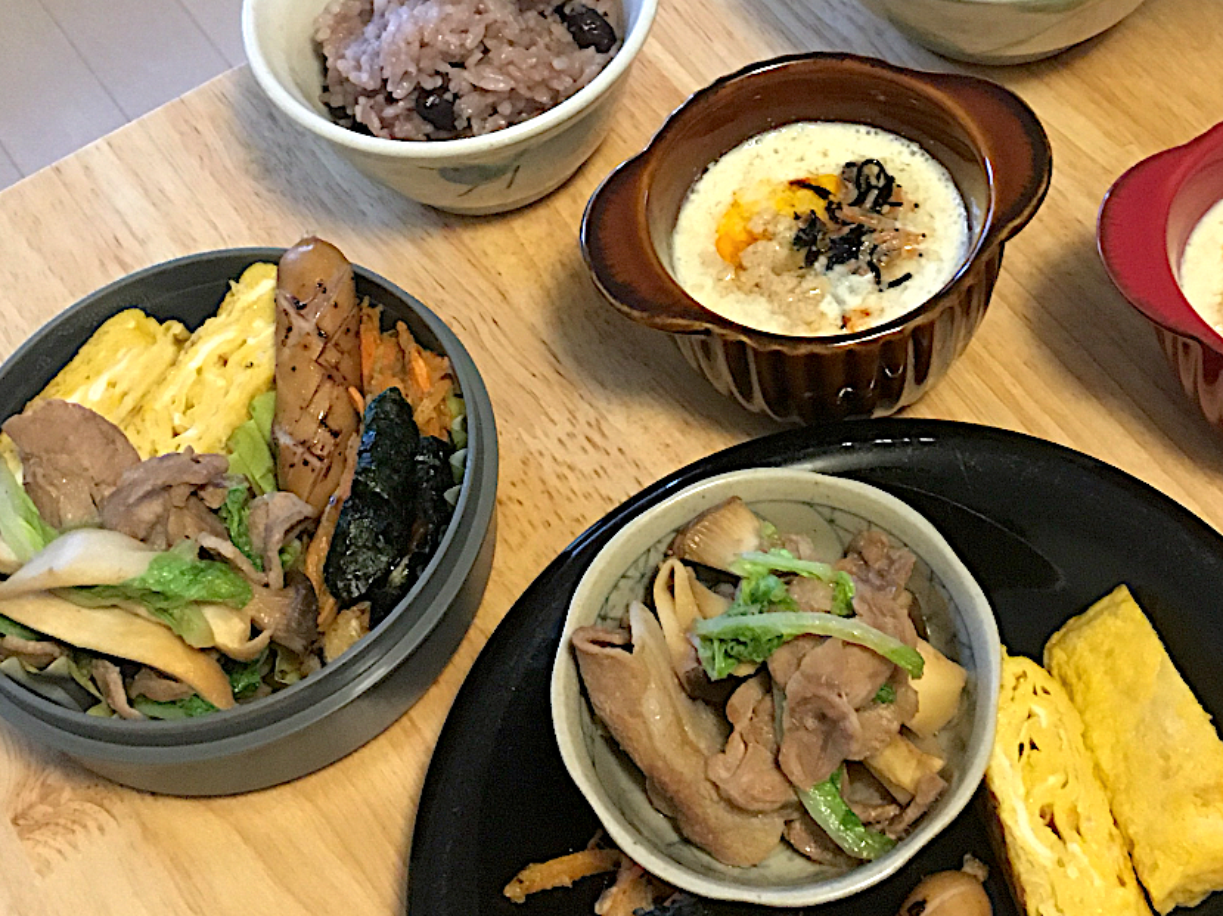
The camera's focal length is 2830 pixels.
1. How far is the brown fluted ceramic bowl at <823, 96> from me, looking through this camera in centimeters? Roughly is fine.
80 centimeters
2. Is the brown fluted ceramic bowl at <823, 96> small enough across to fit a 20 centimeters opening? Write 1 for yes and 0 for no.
1
